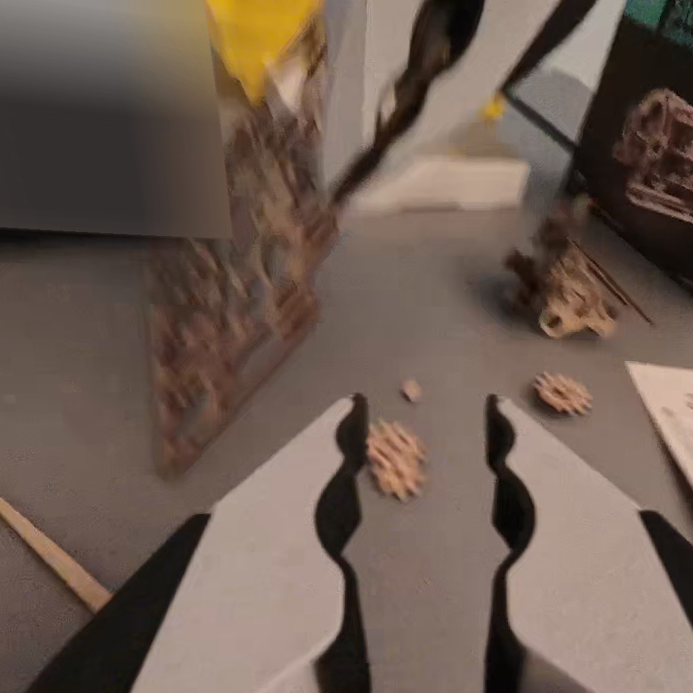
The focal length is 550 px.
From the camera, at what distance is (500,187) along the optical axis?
460 millimetres

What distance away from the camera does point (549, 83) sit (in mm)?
796

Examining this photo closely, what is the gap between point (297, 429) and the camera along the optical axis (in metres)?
0.26

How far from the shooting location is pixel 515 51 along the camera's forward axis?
0.20m

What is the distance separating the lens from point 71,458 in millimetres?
239

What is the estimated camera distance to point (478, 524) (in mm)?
221

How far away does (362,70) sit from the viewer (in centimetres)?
18.9

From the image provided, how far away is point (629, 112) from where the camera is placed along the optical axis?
1.420 feet
